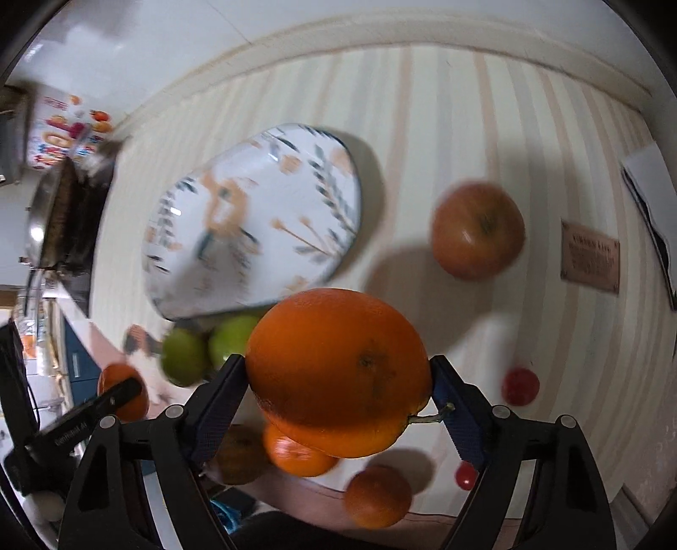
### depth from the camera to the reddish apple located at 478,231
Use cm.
around 11.6 cm

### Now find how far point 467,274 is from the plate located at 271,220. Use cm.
around 16.4 cm

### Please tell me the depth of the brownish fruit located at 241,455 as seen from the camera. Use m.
around 0.181 m

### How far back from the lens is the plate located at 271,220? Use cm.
around 21.9 cm

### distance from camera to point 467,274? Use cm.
around 14.0 cm

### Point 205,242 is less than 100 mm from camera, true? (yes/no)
no

